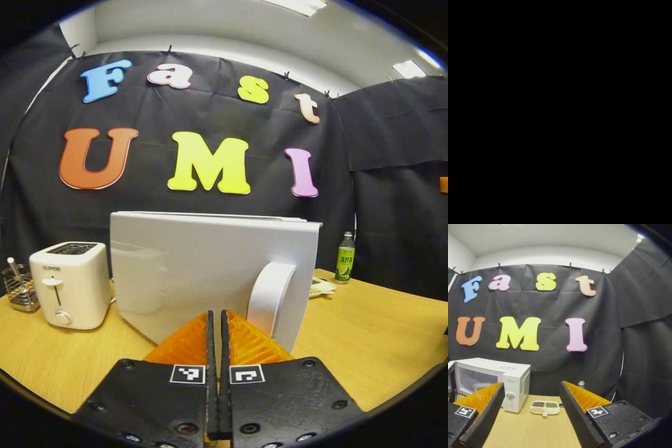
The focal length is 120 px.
Comparing the spot at (549,299) and the white microwave at (499,379), the more distant object is the spot at (549,299).
Relative to the camera, the spot at (500,341) sits at a depth of 80.9 cm.
The depth of the spot at (465,276) is 75.5 cm.
The spot at (549,346) appears at a camera distance of 83.6 cm.
